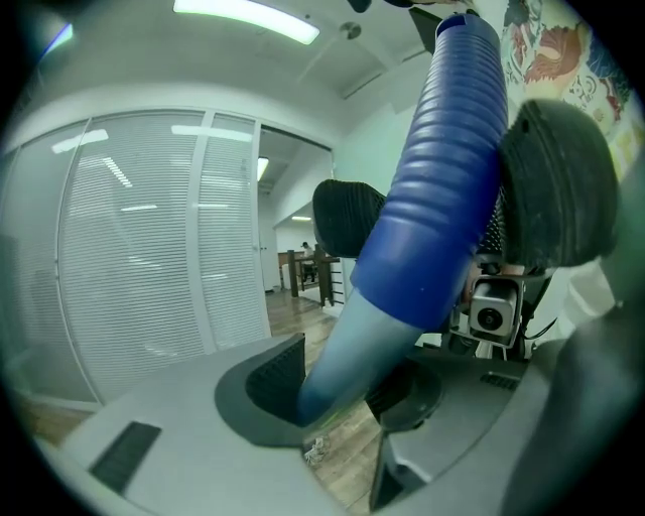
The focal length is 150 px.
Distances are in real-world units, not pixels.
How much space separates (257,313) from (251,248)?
20.87 inches

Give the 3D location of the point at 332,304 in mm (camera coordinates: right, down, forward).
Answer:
(102, 901, 2839)

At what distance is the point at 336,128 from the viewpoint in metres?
1.665

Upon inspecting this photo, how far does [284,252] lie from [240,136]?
3.586m

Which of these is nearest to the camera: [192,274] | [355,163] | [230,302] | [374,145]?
[192,274]

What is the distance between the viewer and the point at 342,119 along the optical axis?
1454 millimetres

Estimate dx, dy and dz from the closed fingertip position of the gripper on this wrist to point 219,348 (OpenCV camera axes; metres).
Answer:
(-0.827, 0.635, 0.804)

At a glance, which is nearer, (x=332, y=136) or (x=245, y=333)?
(x=245, y=333)

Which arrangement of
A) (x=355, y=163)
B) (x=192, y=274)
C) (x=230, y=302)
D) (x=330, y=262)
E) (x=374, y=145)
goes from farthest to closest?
(x=330, y=262), (x=355, y=163), (x=374, y=145), (x=230, y=302), (x=192, y=274)

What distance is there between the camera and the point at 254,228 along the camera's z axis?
44.77 inches

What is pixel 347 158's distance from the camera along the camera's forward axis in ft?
4.900

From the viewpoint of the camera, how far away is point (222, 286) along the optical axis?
3.198ft

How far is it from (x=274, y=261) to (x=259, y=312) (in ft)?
11.567

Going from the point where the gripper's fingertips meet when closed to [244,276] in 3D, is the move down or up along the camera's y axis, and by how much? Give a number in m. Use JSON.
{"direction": "down", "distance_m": 0.090}

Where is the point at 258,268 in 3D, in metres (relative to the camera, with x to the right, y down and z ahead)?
(-0.544, 0.084, 1.149)

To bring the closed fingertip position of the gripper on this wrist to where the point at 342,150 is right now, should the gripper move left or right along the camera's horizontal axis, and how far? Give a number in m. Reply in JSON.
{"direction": "right", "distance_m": 0.169}

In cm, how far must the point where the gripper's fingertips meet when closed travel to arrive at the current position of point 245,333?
127.0

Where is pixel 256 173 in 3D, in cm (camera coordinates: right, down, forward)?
(-59.9, -72.0, 113.1)

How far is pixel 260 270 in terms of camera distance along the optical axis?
1158 mm

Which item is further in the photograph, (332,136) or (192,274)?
(332,136)

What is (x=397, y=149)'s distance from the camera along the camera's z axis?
1024 millimetres

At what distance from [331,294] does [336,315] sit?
0.432 meters

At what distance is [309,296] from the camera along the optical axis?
3954mm

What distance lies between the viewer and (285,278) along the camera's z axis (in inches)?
180.63

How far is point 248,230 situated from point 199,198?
0.449 meters

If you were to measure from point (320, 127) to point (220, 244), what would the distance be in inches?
68.89

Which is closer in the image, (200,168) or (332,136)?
(200,168)
